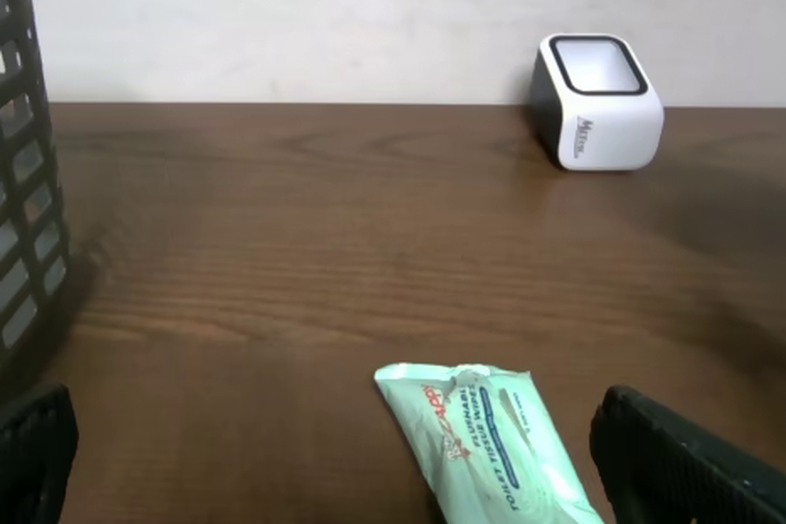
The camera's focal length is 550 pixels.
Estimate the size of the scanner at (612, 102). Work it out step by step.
True size: about 12.0 cm
Opposite edges: (527, 102), (660, 102)
Size in the image = 660 - 527 = 133 px
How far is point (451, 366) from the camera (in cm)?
30.6
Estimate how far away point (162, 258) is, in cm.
38.2
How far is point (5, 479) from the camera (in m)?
0.080
